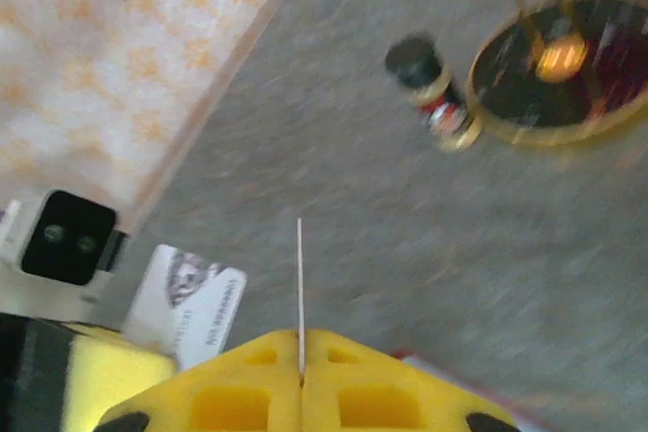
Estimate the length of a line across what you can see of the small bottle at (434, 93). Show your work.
Actual size ≈ 3.2 cm
Opposite edges: (416, 104), (452, 83)
Size in pixels = √((452 − 416)² + (104 − 83)²) = 42 px
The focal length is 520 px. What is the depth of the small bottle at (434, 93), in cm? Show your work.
Depth = focal length × actual size / size in pixels = 520 × 3.2 / 42 = 39.6 cm
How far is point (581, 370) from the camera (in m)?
0.30
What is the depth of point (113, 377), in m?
0.18
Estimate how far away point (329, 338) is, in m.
0.09
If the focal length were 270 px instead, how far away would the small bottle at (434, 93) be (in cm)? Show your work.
Depth = focal length × actual size / size in pixels = 270 × 3.2 / 42 = 20.6 cm
